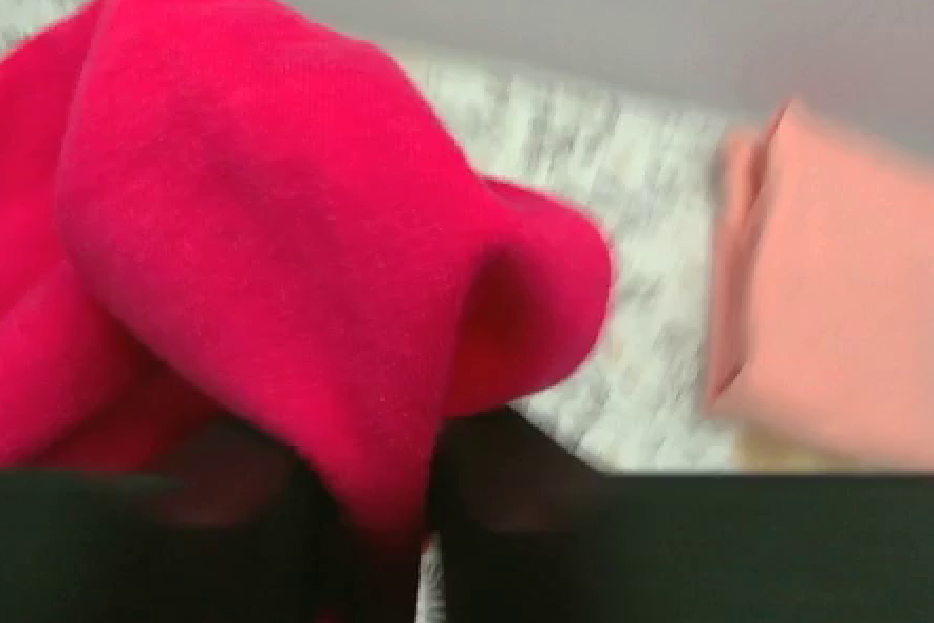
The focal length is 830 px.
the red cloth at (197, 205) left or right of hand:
Left
